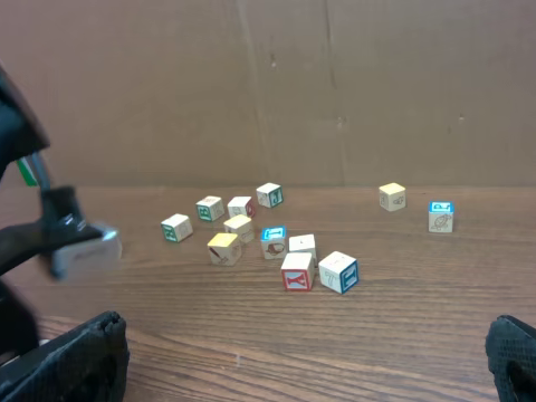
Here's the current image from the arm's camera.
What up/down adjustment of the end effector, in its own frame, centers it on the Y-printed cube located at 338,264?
15 cm down
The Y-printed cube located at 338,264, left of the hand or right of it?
right
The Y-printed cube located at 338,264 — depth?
39 cm
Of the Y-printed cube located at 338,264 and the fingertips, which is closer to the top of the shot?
the Y-printed cube located at 338,264
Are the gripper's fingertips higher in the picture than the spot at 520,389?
yes
